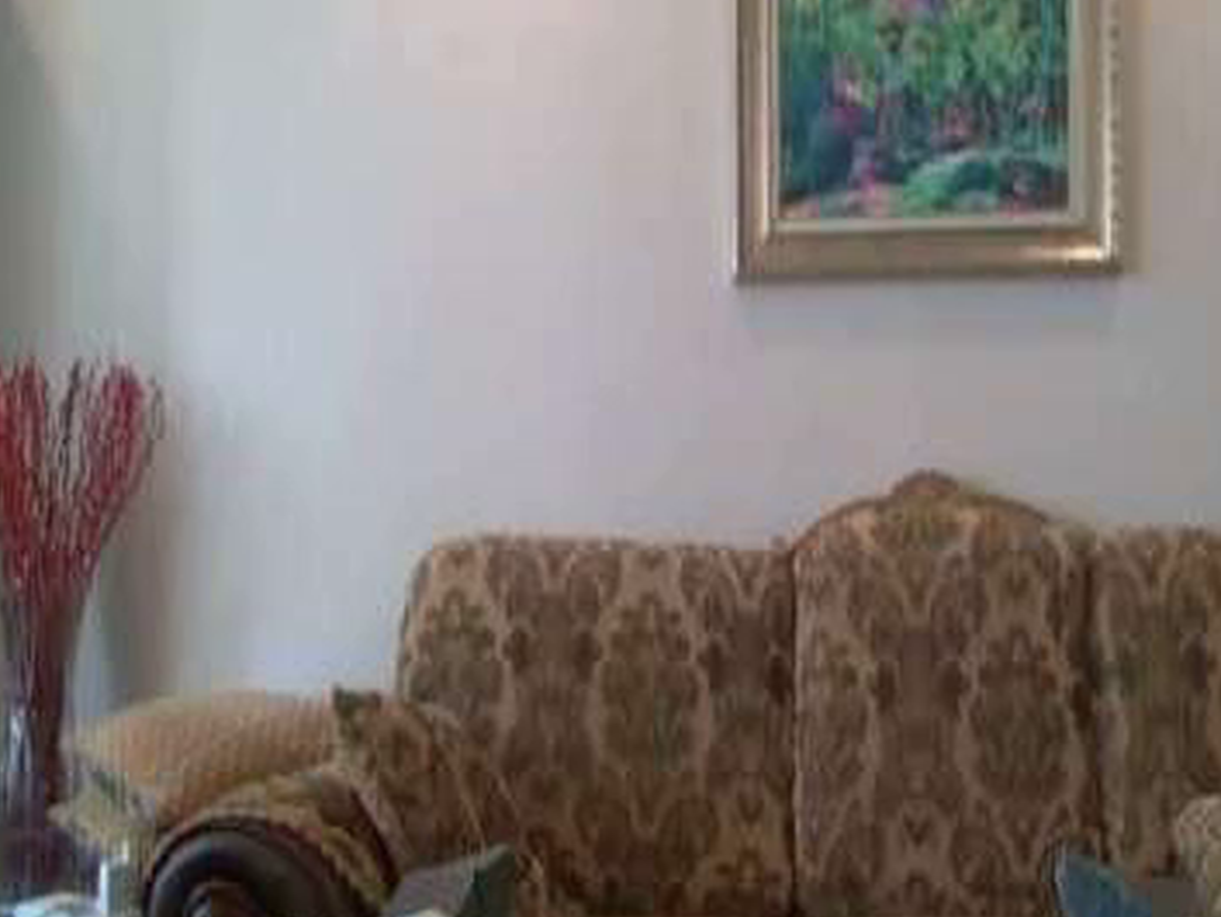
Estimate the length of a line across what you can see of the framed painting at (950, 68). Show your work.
Actual span: about 76.0 cm
Edges: (741, 72), (1114, 65)
Span in pixels = sqrt((1114 - 741)^2 + (72 - 65)^2) = 373 px
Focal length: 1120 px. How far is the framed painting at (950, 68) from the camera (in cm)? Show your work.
Distance from the camera = focal length * actual span / span in pixels = 1120 * 76.0 / 373 = 228.2 cm
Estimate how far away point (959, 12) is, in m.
2.296
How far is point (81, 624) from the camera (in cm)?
243.8
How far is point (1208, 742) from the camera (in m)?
1.887
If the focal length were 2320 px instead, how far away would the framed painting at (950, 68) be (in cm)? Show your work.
Distance from the camera = focal length * actual span / span in pixels = 2320 * 76.0 / 373 = 472.7 cm
